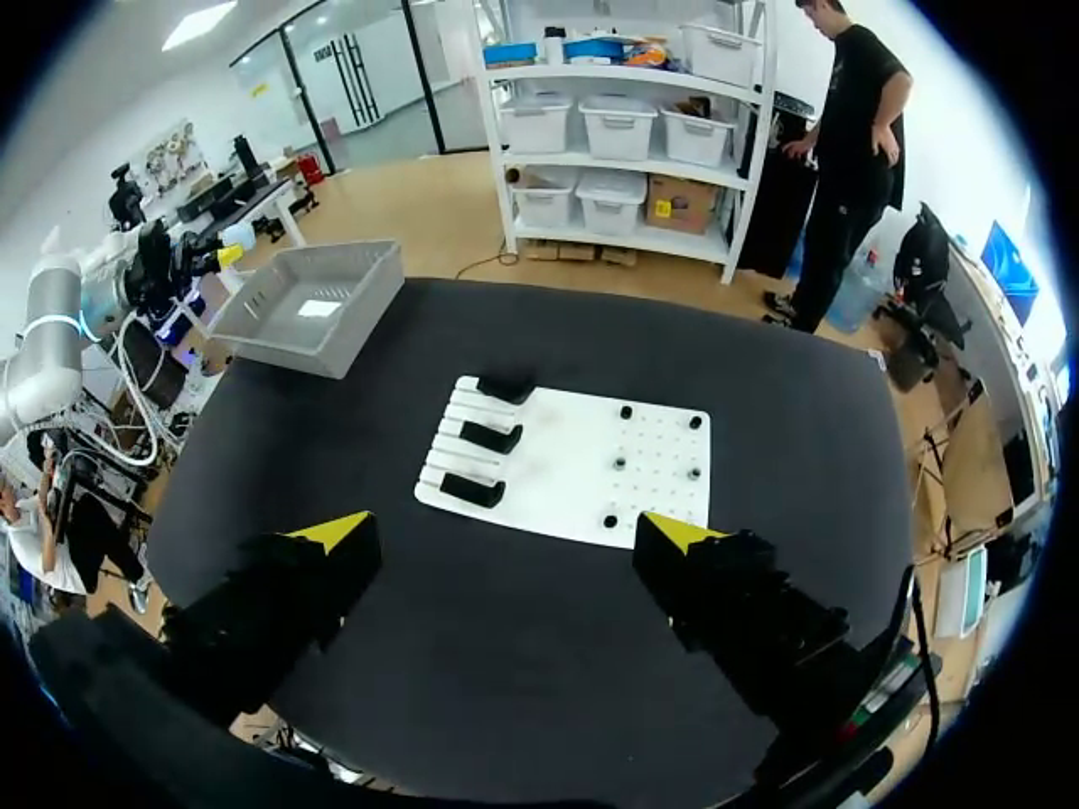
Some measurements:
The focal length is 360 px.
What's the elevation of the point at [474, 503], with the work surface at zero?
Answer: 1.6 cm
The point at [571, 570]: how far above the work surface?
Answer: 0.0 cm
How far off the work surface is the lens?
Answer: 33.9 cm
